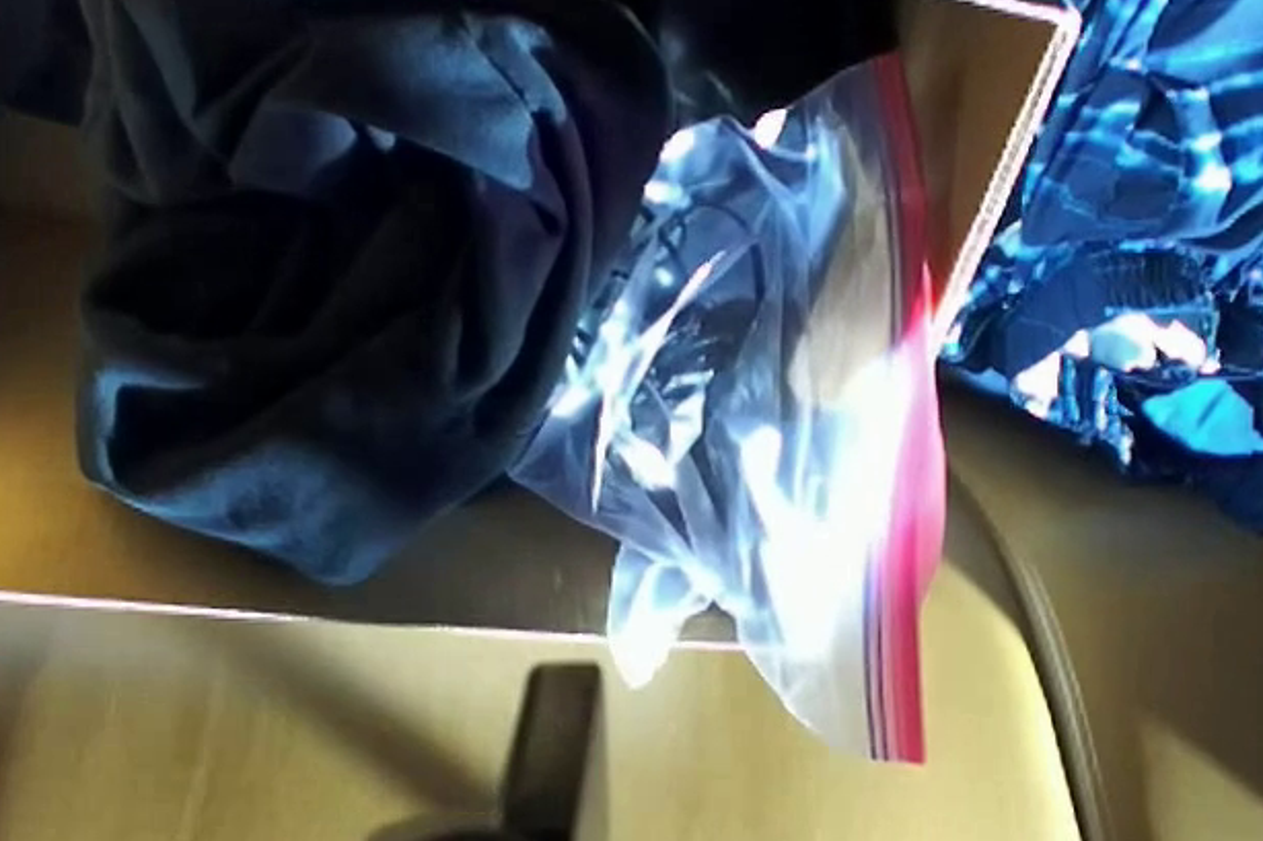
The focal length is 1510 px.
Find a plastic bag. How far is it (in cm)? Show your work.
Location: (735, 445)
Edge pixels: (539, 431), (937, 406)
Size in pixels = sqrt((937 - 539)^2 + (431 - 406)^2) = 399 px
Real size ≈ 16.3 cm
Distance = focal length * real size / size in pixels = 1510 * 16.3 / 399 = 61.7 cm
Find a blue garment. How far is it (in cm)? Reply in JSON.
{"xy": [1146, 280], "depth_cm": 91.7}
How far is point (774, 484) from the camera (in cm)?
62.5
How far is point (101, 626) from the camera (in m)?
0.644
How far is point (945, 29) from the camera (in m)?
0.554
